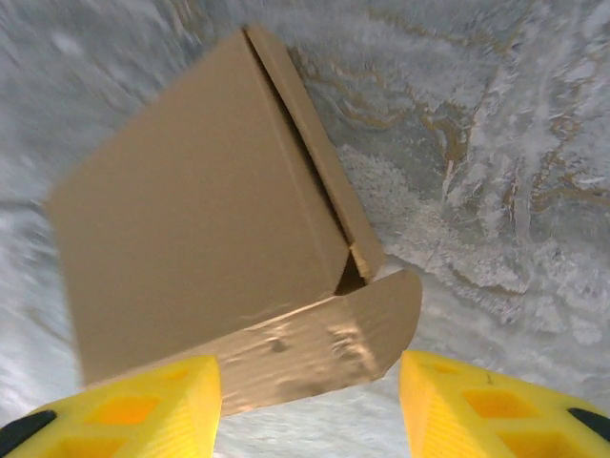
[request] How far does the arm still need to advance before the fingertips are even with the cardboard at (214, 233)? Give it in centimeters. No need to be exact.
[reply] Approx. 10 cm.
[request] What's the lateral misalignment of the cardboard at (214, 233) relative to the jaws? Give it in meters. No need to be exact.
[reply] 0.05 m to the left, more or less.
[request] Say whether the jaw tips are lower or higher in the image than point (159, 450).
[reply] In the image, the jaw tips appear higher than point (159, 450).
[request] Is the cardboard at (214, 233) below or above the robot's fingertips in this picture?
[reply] In the picture, the cardboard at (214, 233) is above the robot's fingertips.
